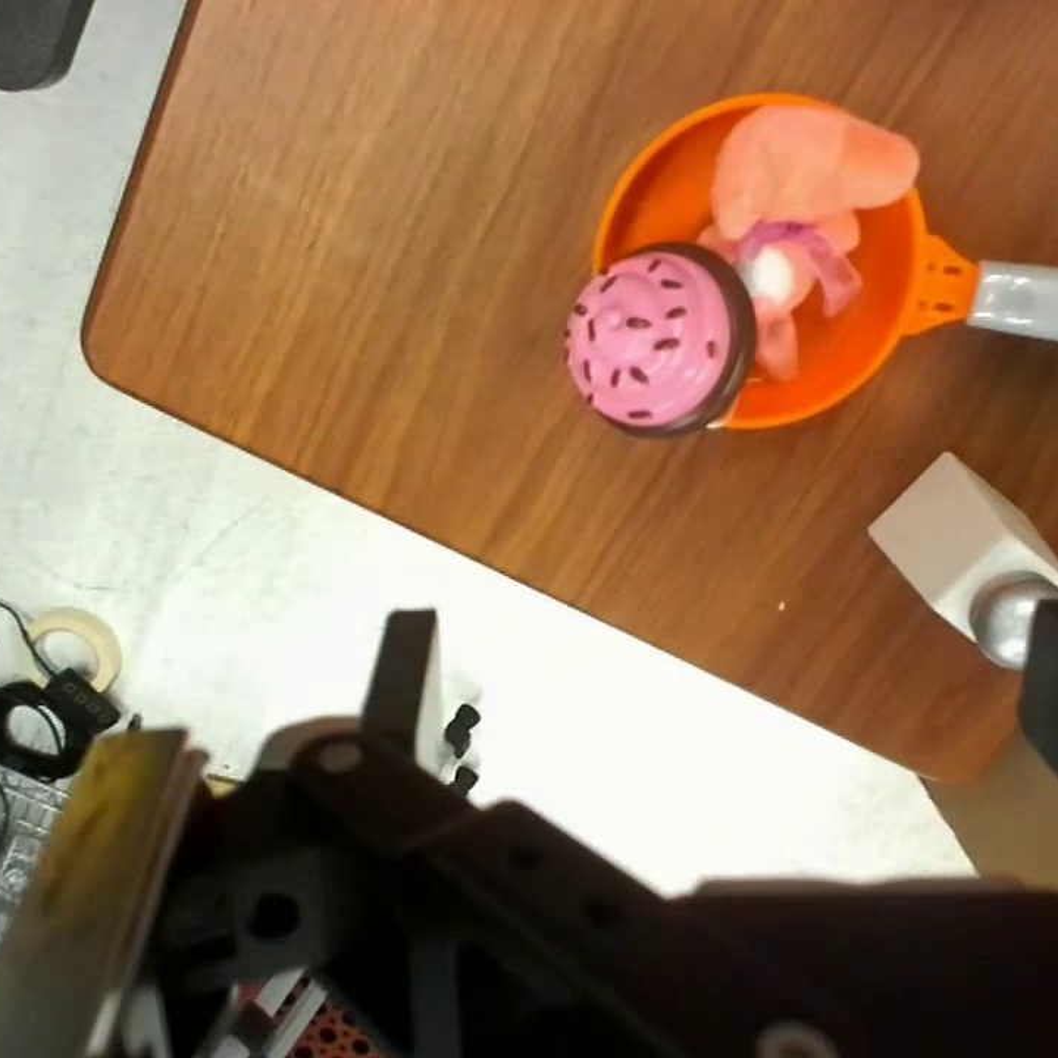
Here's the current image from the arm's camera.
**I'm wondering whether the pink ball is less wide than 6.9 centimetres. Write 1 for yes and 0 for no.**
1

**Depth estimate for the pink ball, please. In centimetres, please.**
About 25.5 centimetres.

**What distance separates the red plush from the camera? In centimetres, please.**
About 26.2 centimetres.

